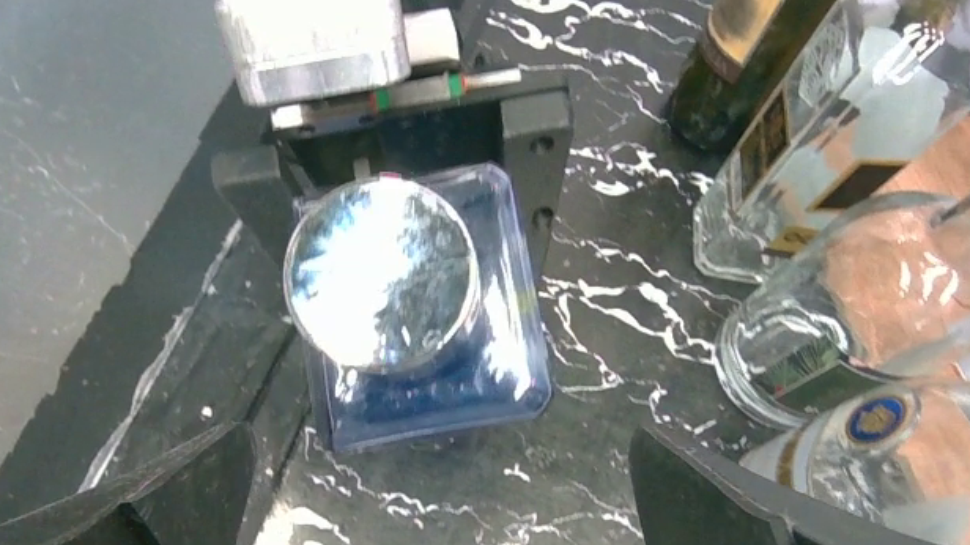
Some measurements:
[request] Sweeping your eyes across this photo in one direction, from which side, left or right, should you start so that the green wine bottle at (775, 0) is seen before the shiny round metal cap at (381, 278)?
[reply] right
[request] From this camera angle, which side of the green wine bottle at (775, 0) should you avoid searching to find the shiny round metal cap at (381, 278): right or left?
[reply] right
